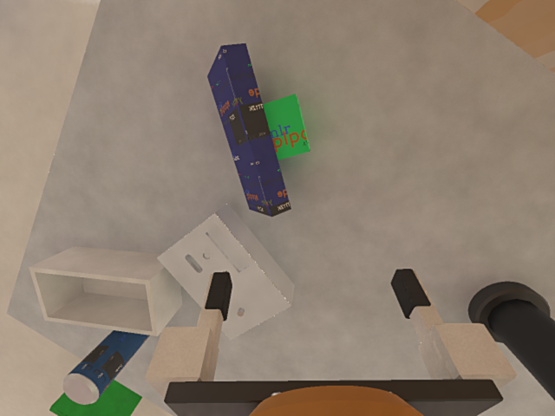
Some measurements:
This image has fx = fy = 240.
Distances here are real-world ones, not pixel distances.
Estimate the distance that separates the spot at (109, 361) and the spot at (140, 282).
Roughly 130 mm
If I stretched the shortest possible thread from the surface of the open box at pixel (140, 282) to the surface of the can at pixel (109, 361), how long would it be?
Roughly 20 mm
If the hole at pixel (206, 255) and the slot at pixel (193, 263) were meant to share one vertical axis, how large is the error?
Roughly 24 mm
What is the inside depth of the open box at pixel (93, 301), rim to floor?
Roughly 65 mm
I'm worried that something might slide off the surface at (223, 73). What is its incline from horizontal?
Roughly 55 degrees
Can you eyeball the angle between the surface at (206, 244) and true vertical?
Roughly 89 degrees
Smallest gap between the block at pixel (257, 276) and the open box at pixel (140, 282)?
Roughly 13 mm
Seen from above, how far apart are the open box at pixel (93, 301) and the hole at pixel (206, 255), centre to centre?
Roughly 190 mm
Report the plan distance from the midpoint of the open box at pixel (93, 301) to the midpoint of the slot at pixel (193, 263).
Roughly 166 mm
